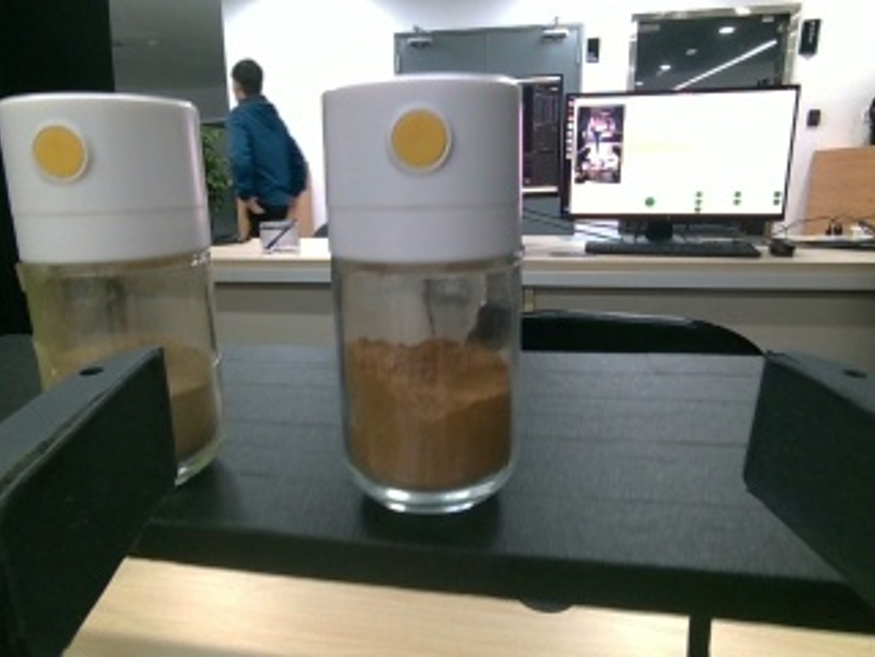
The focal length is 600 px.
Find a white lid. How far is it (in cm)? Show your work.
Position in the image: (99, 149)
Opposite edges: (95, 93), (112, 262)
Size in pixels = √((112 − 95)² + (262 − 93)²) = 170 px
Actual size ≈ 4.8 cm
Depth = focal length × actual size / size in pixels = 600 × 4.8 / 170 = 16.9 cm
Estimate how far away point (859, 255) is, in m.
1.44
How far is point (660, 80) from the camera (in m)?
4.16
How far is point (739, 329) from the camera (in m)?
1.46
